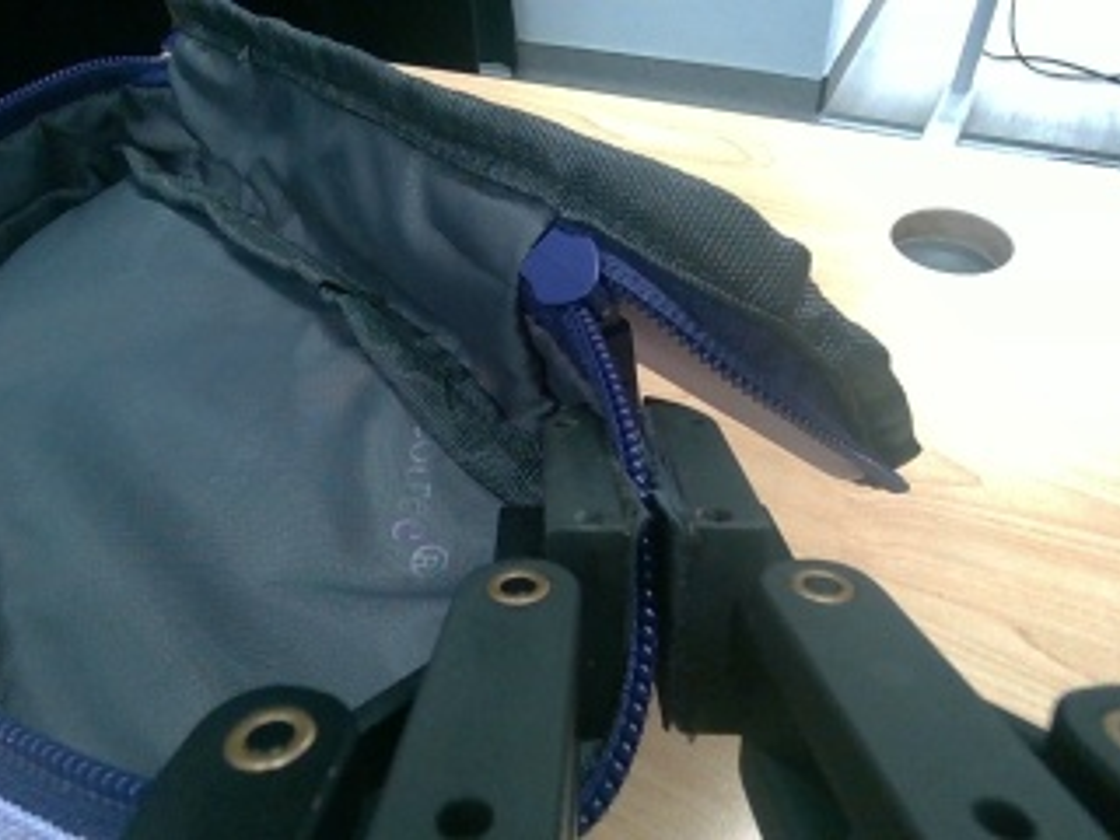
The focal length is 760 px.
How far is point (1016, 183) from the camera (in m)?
0.36
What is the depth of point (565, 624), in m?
0.07
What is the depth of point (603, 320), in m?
0.12
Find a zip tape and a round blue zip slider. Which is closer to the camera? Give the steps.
Zip tape: at (624, 456), depth ≈ 9.6 cm
Round blue zip slider: at (561, 267), depth ≈ 11.8 cm
Depths: 9.6 < 11.8
Answer: zip tape
